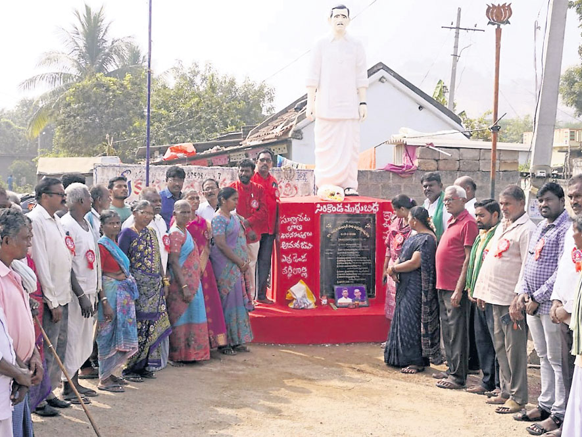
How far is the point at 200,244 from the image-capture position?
761cm

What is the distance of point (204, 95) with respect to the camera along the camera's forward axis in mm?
27782

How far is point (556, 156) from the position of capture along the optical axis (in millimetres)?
38569

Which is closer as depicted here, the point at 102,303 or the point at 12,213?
the point at 12,213

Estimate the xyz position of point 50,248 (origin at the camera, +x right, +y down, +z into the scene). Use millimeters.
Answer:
(-1822, 227, 5443)

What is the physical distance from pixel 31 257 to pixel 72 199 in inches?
24.3

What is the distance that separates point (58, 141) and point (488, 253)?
24747 mm

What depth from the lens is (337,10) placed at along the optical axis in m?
9.50

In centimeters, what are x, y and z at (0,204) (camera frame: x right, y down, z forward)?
(-198, -10, 489)

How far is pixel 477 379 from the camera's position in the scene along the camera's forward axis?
7.33m

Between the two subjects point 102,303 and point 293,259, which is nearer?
point 102,303

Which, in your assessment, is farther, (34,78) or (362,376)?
(34,78)

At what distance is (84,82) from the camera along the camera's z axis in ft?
86.8

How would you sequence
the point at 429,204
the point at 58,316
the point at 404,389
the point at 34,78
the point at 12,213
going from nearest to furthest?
the point at 12,213, the point at 58,316, the point at 404,389, the point at 429,204, the point at 34,78

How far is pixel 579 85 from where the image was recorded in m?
27.9

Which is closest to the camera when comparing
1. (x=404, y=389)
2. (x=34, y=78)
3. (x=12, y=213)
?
(x=12, y=213)

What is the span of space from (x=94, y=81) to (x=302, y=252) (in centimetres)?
1960

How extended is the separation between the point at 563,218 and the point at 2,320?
4.11 m

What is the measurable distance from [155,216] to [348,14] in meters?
4.24

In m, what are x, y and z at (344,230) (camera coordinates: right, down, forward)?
(0.67, 0.15, 9.12)

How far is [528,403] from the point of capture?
6514mm

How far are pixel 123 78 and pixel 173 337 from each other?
24555 mm

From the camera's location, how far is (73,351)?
19.4ft
